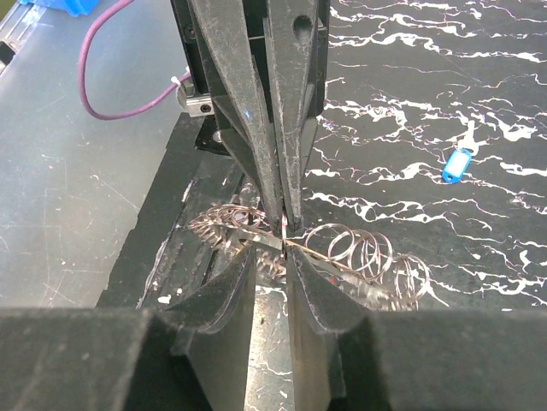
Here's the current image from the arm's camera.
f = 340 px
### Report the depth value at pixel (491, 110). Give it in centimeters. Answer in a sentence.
In camera coordinates, pixel (491, 110) has a depth of 42.8 cm.

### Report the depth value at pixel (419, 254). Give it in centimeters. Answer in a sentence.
In camera coordinates, pixel (419, 254) has a depth of 37.4 cm.

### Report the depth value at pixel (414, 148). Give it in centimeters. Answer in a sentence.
In camera coordinates, pixel (414, 148) has a depth of 42.4 cm.

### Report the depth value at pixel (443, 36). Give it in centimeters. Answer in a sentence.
In camera coordinates, pixel (443, 36) has a depth of 48.4 cm.

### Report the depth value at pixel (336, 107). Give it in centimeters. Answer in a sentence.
In camera coordinates, pixel (336, 107) has a depth of 46.4 cm.

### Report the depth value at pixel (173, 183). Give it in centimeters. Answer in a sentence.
In camera coordinates, pixel (173, 183) has a depth of 45.5 cm.

